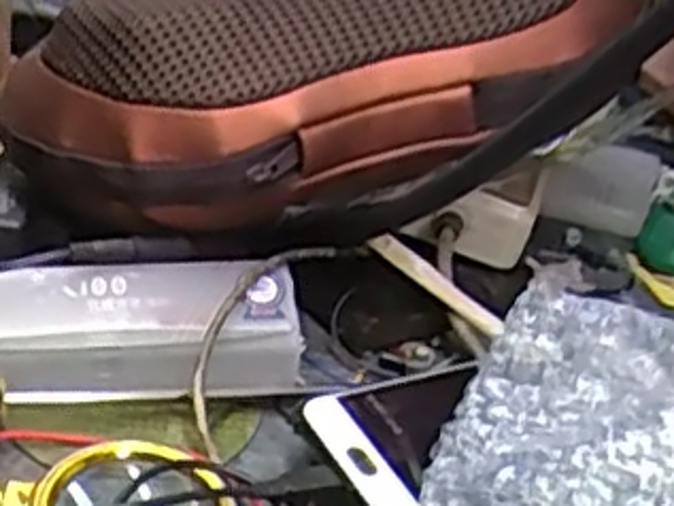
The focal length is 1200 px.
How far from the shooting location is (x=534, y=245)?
1.960 ft

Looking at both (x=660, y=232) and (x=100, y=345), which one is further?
(x=660, y=232)

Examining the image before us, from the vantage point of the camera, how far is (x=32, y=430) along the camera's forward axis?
17.20 inches

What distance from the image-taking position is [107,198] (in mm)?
486

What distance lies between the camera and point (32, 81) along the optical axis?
0.53 metres

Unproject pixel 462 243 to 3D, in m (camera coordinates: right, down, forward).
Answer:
(0.056, -0.004, 0.555)

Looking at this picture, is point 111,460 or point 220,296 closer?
point 111,460

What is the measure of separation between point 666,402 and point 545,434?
0.04 meters

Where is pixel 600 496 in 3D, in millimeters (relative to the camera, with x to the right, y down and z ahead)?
(74, 69, 345)

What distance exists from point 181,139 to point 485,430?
161 mm

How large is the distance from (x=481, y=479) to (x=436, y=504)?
16mm

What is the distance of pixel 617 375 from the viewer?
1.290 feet

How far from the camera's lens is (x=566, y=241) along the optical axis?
2.057 ft

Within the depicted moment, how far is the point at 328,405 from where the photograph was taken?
0.45m

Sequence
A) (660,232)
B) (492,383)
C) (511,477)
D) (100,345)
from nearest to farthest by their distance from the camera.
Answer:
(511,477), (492,383), (100,345), (660,232)

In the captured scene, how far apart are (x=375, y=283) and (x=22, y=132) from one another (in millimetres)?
169

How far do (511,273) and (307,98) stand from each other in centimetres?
15.2

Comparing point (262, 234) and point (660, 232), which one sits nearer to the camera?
point (262, 234)

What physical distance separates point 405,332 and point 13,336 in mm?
168

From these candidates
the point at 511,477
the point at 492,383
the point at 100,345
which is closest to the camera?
the point at 511,477

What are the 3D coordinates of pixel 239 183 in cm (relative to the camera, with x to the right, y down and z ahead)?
(-3.8, -2.7, 46.6)

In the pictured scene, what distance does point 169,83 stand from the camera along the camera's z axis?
463 mm

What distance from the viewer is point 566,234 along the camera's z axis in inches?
24.83
